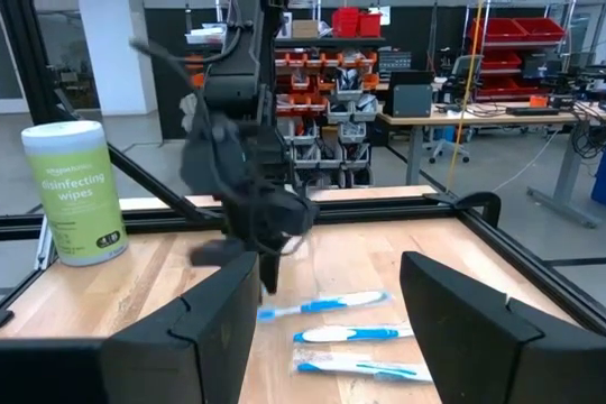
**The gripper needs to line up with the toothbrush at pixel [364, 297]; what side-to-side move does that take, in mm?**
Right: 81 mm.

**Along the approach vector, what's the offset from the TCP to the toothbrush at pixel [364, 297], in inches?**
12.2 in.

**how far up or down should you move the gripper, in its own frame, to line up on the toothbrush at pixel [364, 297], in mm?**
Down: 231 mm.

